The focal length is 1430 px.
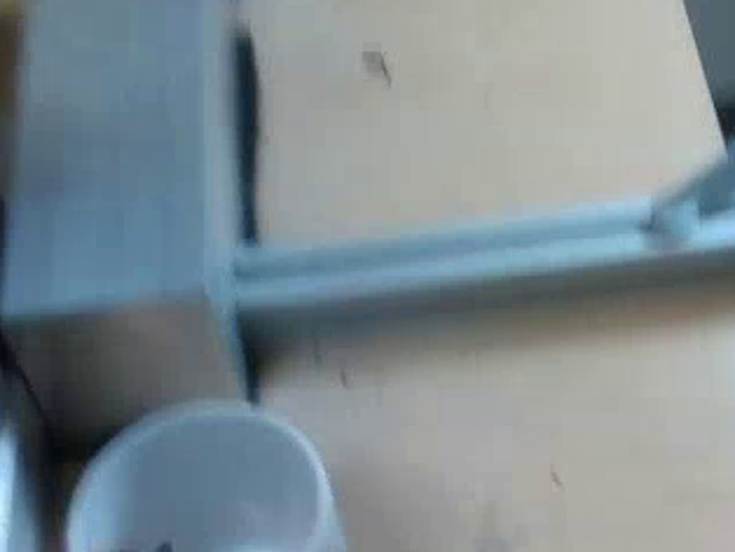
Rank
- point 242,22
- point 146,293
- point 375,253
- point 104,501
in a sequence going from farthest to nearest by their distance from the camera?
point 242,22 → point 375,253 → point 146,293 → point 104,501

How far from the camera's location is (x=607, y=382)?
57.7 cm

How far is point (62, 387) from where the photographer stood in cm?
55.8

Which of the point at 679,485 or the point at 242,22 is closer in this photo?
the point at 679,485

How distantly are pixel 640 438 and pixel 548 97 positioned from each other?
19.7cm

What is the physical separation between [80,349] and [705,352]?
0.813 feet

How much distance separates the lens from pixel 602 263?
580 mm

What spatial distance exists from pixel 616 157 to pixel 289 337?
17.4cm

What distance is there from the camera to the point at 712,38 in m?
1.536

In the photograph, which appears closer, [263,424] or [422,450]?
[263,424]

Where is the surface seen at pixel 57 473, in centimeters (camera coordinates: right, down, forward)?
(-12.2, 7.9, 58.1)

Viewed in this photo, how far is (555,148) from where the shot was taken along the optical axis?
26.05 inches

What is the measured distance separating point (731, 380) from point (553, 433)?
76 mm

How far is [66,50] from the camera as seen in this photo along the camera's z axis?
621mm

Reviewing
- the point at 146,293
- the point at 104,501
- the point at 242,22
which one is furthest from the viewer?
the point at 242,22

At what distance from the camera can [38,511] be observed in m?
0.549

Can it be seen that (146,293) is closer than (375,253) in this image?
Yes

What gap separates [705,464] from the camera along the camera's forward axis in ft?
1.795

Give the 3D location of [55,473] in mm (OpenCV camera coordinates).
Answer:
(-123, 79, 581)

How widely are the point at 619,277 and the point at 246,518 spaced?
0.186 metres

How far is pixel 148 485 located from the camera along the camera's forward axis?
485mm

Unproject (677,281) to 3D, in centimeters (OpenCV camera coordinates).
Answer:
(13.1, 0.2, 59.5)

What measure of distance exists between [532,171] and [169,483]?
0.808ft
